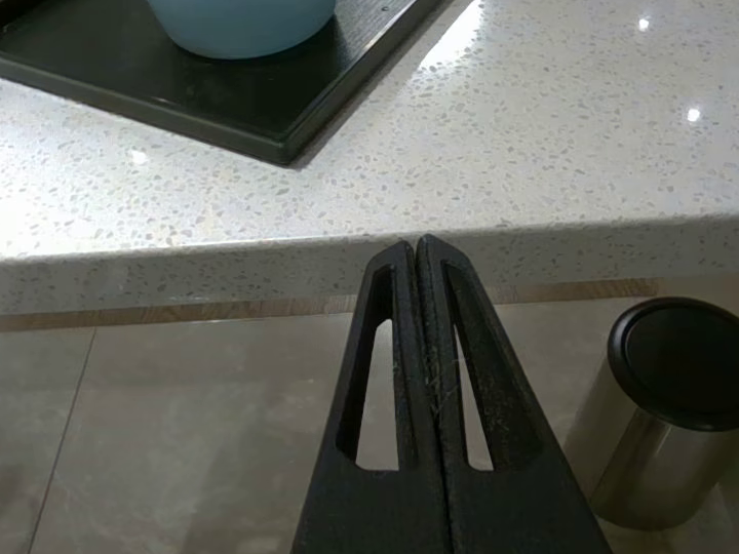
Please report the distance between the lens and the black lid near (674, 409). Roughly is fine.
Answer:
80 cm
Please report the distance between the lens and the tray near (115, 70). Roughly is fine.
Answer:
36 cm
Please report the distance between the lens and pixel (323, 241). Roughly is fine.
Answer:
27 cm
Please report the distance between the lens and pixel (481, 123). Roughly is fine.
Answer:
31 cm
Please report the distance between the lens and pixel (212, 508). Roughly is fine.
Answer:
107 cm
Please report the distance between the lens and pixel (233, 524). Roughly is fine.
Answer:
106 cm
